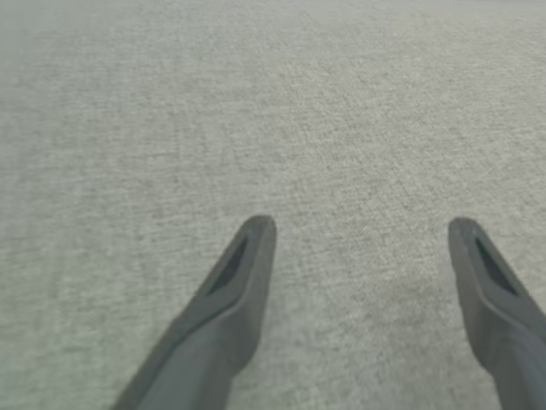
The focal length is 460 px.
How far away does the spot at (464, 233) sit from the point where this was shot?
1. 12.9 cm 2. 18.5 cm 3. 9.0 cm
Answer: 3
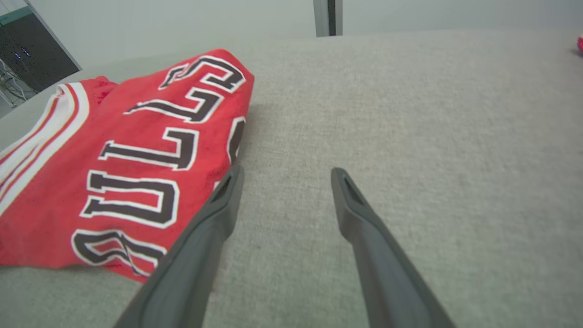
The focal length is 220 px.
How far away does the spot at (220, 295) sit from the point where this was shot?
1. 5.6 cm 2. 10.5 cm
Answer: 2
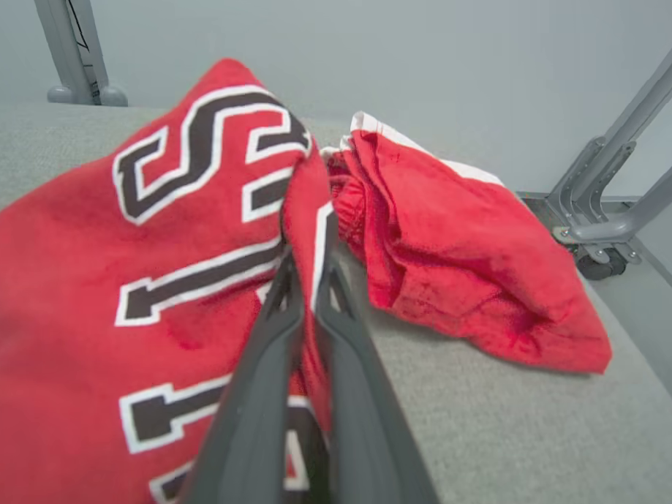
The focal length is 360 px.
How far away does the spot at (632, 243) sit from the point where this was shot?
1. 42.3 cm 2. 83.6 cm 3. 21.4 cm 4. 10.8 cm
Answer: 2
